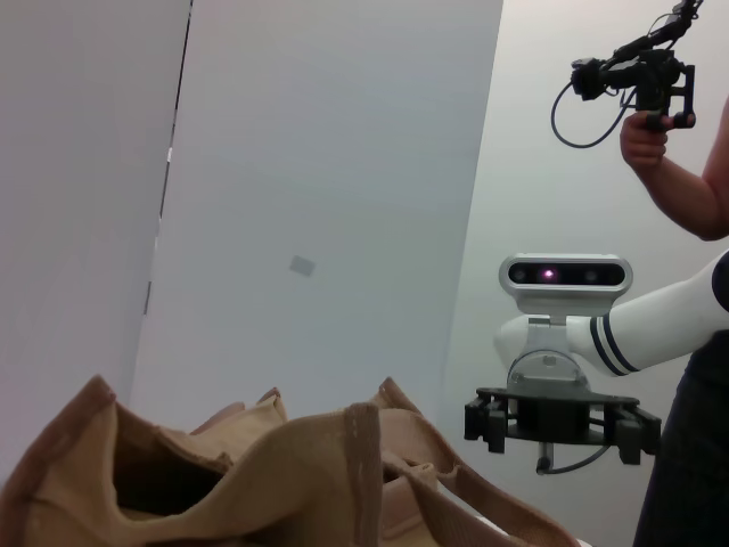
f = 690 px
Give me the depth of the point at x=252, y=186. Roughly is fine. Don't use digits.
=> Eight hundred thirty-five millimetres.
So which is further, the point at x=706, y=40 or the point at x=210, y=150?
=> The point at x=706, y=40.
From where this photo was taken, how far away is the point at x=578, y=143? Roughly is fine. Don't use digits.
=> One thousand five hundred seventy-nine millimetres.
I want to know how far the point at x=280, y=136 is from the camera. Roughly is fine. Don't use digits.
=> Eight hundred thirty-four millimetres.
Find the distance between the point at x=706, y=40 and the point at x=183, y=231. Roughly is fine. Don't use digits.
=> One thousand five hundred twenty millimetres.
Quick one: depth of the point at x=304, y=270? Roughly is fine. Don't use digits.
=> Eight hundred twenty-one millimetres.
